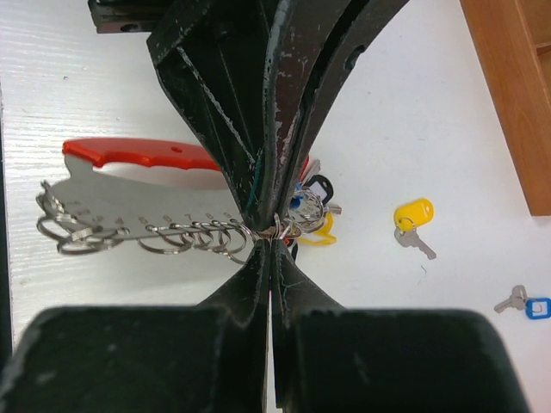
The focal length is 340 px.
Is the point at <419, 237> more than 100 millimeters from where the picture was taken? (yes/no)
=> Yes
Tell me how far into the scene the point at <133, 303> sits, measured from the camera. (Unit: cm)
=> ~20.5 centimeters
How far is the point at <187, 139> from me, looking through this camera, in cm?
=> ~22.7 centimeters
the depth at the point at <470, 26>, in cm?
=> ~36.1 centimeters
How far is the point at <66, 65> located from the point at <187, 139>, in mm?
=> ~83 millimeters
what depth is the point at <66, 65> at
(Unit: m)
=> ~0.203 meters
